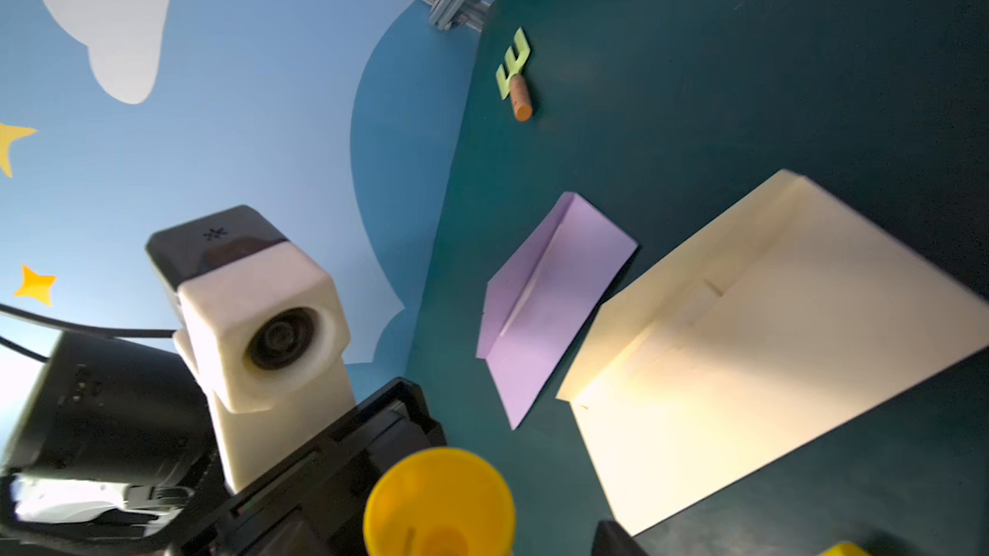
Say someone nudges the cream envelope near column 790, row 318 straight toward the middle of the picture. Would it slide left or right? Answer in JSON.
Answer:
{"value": "left"}
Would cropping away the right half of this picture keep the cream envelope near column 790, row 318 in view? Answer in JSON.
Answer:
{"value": "no"}
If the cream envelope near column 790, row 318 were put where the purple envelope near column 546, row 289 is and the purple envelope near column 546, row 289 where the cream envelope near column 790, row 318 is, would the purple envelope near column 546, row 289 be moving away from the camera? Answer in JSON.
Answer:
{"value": "no"}
